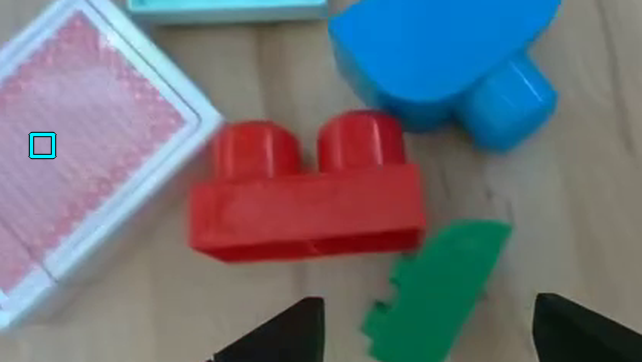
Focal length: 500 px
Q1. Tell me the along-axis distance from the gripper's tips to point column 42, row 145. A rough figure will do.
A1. Approximately 50 millimetres

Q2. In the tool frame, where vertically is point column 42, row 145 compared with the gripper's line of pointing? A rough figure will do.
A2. 27 millimetres up

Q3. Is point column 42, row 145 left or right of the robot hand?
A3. Left

